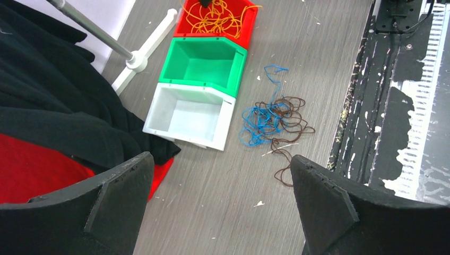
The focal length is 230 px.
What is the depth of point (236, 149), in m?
0.509
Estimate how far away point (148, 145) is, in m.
0.536
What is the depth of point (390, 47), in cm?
45.6
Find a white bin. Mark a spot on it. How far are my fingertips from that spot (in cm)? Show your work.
Where the fingertips would meet: at (221, 156), depth ≈ 14.9 cm
White bin: at (189, 115), depth ≈ 57.3 cm
Forward = object depth - fingertip depth = 57.3 - 14.9 = 42.4 cm
Right of the fingertips ≈ -8.5 cm
Down from the fingertips ≈ -5.1 cm
Straight-line distance = √(forward² + right² + down²) = √(42.4² + (-8.5)² + (-5.1)²) = 43.5 cm
